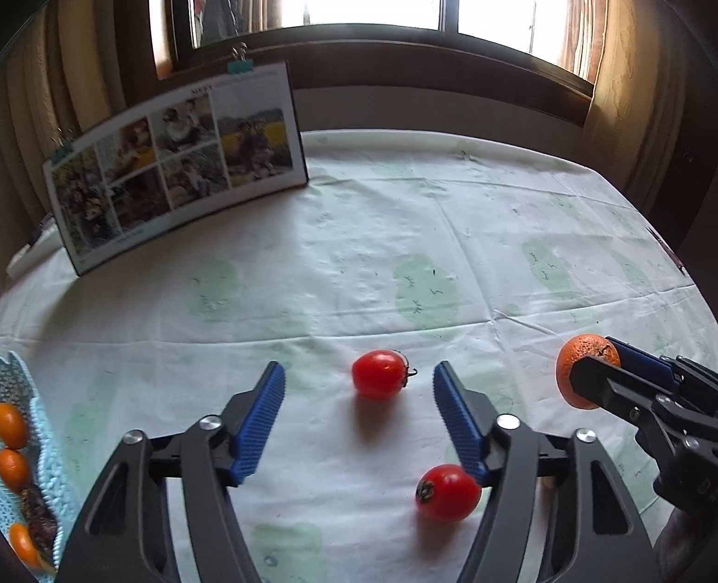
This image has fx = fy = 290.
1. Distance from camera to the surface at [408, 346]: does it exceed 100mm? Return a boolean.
True
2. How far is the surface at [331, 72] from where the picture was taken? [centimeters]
48.8cm, roughly.
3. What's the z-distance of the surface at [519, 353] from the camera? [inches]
I'd say 6.2in.
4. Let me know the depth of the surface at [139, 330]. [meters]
The camera is 0.163m from the surface at [139, 330].
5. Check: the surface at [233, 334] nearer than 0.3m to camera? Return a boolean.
True
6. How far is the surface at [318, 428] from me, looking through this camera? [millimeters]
Its depth is about 130mm.
